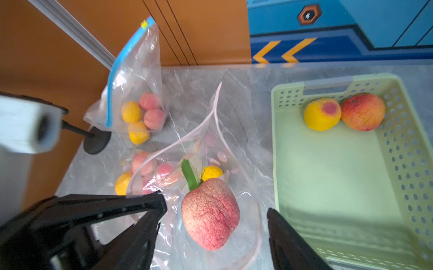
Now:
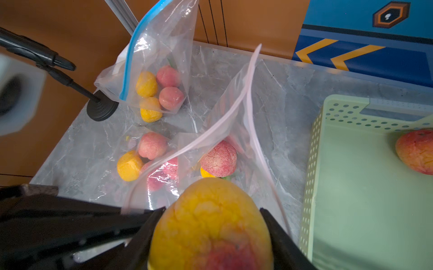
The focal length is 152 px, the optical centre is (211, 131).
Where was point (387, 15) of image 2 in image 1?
[307, 15]
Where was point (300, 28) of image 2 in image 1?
[249, 38]
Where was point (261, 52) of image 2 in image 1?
[226, 64]
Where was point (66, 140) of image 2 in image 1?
[68, 178]
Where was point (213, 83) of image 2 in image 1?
[189, 98]
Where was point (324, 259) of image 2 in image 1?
[302, 225]
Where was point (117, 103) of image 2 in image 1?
[109, 134]
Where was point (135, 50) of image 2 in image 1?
[115, 86]
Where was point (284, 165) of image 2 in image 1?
[258, 152]
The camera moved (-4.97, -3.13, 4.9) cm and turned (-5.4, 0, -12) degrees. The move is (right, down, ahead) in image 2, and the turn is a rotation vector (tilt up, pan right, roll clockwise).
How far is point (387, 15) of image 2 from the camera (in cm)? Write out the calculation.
In image 1: (307, 15)
Lens distortion: small, but non-square pixels can throw off triangulation
Estimated depth ~ 27.4 cm
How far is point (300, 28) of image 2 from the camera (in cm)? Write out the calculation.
In image 1: (249, 38)
Lens distortion: small, but non-square pixels can throw off triangulation
Estimated depth ~ 35.7 cm
